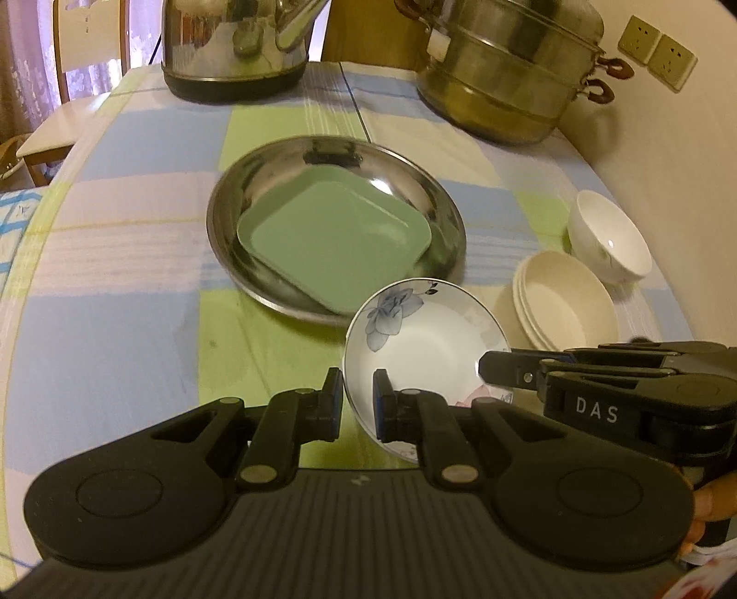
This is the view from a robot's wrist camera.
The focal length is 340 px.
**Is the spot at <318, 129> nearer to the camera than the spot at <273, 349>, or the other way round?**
the spot at <273, 349>

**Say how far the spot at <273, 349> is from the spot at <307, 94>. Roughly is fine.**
0.39m

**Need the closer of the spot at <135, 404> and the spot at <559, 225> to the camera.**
the spot at <135, 404>

